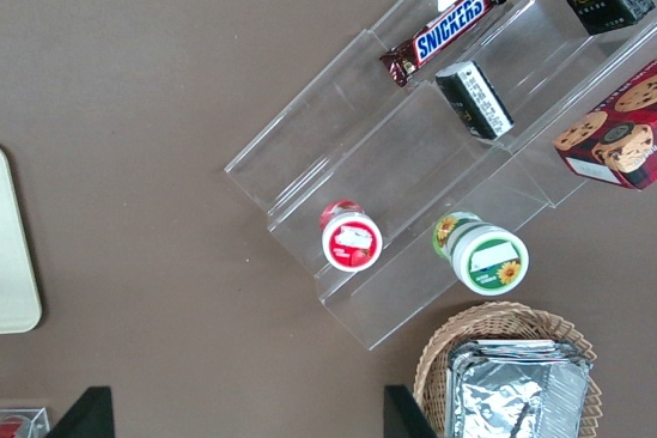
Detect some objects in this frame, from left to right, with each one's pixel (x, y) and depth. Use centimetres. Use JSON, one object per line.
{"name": "red and white container", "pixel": [352, 241], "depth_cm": 38.9}
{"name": "small black box", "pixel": [466, 87], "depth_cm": 41.9}
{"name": "white and green container", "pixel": [488, 259], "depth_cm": 36.0}

